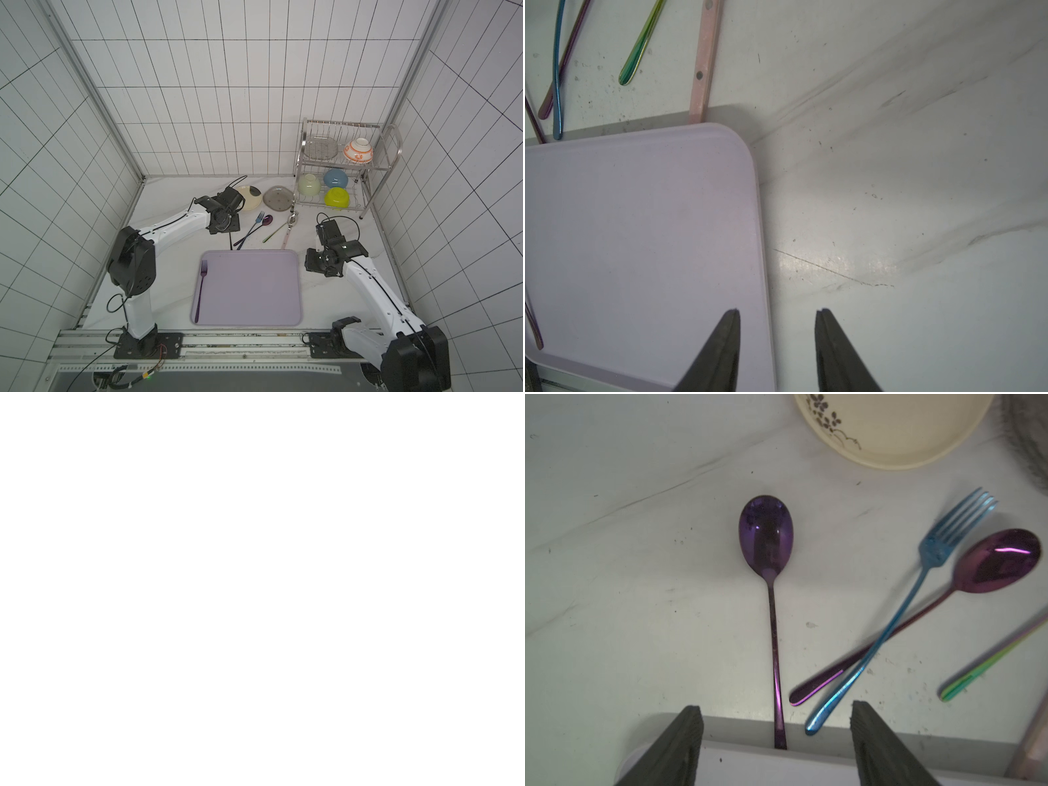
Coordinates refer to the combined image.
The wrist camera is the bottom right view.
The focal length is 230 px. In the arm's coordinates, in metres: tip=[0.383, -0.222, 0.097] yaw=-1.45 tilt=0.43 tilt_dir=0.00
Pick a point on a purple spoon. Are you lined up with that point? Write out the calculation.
Purple spoon: pixel (766, 540)
Where the gripper would land: (754, 647)
Error right in the image ~ 0.008 m
Error up in the image ~ 0.076 m
Image right, in the arm's axes = (cos(yaw), sin(yaw)) = (cos(-1.45), sin(-1.45)) = (0.121, -0.993)
Image up, in the arm's axes = (-sin(yaw), cos(yaw)) = (0.993, 0.121)
Move = error right * image right + error up * image up = 0.008 * (0.121, -0.993) + 0.076 * (0.993, 0.121) = (0.076, 0.001) m
New position = tip + move = (0.383, -0.222) + (0.076, 0.001) = (0.459, -0.221) m
Length of the move = sqrt(0.076**2 + 0.001**2) = 0.076 m
Lined up (within 0.02 m)? 0.076 >= 0.02, so no
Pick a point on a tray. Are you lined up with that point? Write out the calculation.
Tray: pixel (765, 767)
Where the gripper would land: (754, 647)
Error right in the image ~ 0.008 m
Error up in the image ~ -0.091 m
Image right, in the arm's axes = (cos(yaw), sin(yaw)) = (cos(-1.45), sin(-1.45)) = (0.121, -0.993)
Image up, in the arm's axes = (-sin(yaw), cos(yaw)) = (0.993, 0.121)
Move = error right * image right + error up * image up = 0.008 * (0.121, -0.993) + (-0.091) * (0.993, 0.121) = (-0.089, -0.019) m
New position = tip + move = (0.383, -0.222) + (-0.089, -0.019) = (0.294, -0.241) m
Length of the move = sqrt((-0.089)**2 + (-0.019)**2) = 0.091 m
Lined up (within 0.02 m)? 0.091 >= 0.02, so no
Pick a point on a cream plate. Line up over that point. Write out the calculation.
Cream plate: pixel (894, 421)
Where the gripper would land: (754, 647)
Error right in the image ~ 0.102 m
Error up in the image ~ 0.158 m
Image right, in the arm's axes = (cos(yaw), sin(yaw)) = (cos(-1.45), sin(-1.45)) = (0.121, -0.993)
Image up, in the arm's axes = (-sin(yaw), cos(yaw)) = (0.993, 0.121)
Move = error right * image right + error up * image up = 0.102 * (0.121, -0.993) + 0.158 * (0.993, 0.121) = (0.169, -0.082) m
New position = tip + move = (0.383, -0.222) + (0.169, -0.082) = (0.552, -0.304) m
Length of the move = sqrt(0.169**2 + (-0.082)**2) = 0.188 m
Lined up before the move (within 0.02 m)? 0.188 >= 0.02, so no
